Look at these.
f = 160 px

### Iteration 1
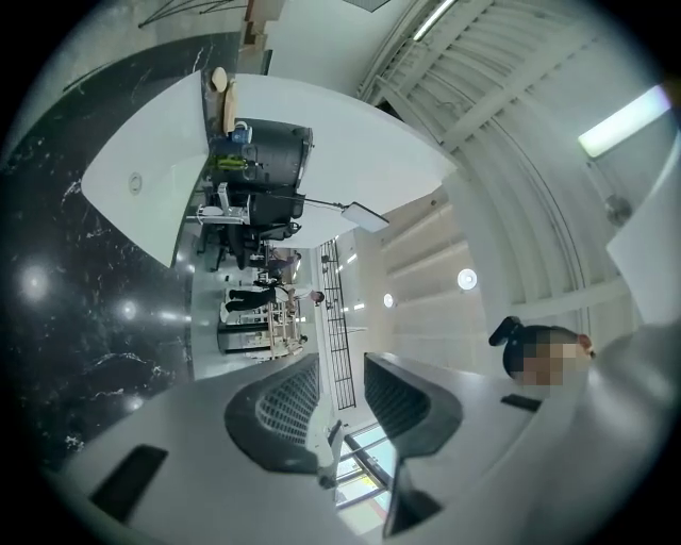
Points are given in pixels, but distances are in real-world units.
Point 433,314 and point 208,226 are 6.22 m apart.
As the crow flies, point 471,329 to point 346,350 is 4.32 m.

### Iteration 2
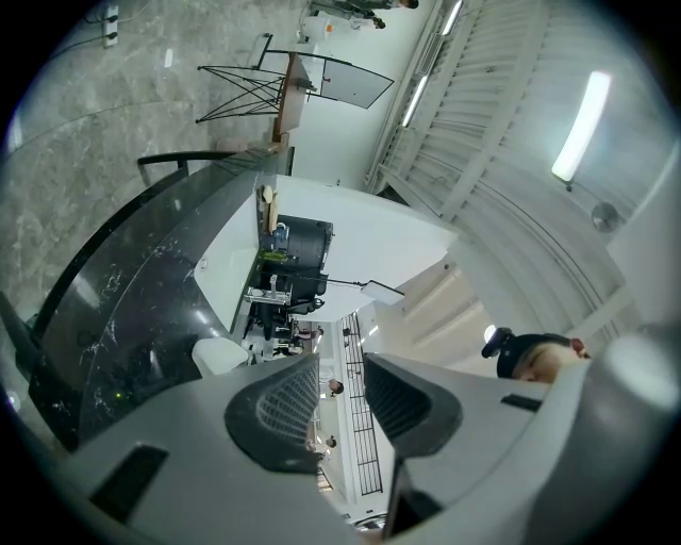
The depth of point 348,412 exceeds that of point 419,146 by 1.94 m.
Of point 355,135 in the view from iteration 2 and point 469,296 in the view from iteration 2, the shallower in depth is point 355,135 in the view from iteration 2.
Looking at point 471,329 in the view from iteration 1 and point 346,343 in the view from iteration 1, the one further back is point 346,343 in the view from iteration 1.
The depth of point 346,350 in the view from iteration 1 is 5.79 m.
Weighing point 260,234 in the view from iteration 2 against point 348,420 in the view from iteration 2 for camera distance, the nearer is point 260,234 in the view from iteration 2.
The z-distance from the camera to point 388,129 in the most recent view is 3.21 m.
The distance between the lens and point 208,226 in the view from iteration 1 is 1.38 m.
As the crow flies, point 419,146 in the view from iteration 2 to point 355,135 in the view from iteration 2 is 1.80 m.
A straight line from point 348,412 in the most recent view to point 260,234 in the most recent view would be 6.28 m long.
